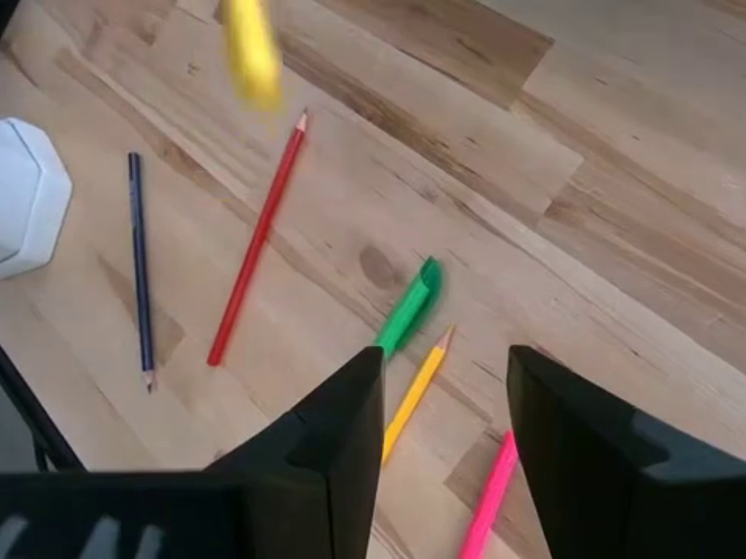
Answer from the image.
Is the pink pen to the gripper's left or to its right? Use a full sentence.
To center on the pink pen, the arm must translate right.
In the wrist cam, what up/down offset separates the end effector's pointing axis from the pink pen? In centimetres, please. A rough figure will do. Use a full sentence.
The TCP, moving up or down in the tool frame to center on the pink pen, needs to go 12 centimeters down.
L/R offset to the green marker from the tips? In centimetres, please. A rough figure will do. Use a full sentence.
With respect to the gripper tips, the lateral displacement of the green marker is 1 centimeter left.
how much further forward from fingertips to the green marker
In centimetres, please. A rough figure will do. Use a full sentence.
The green marker lies ahead of the gripper tips, along the gripper axis, by 15 centimeters.
how far do I still have to push forward to be even with the pink pen
In centimetres, please. A rough figure will do. Use a full sentence.
Measured along the approach axis, the fingertips are short of the pink pen by 10 centimeters.
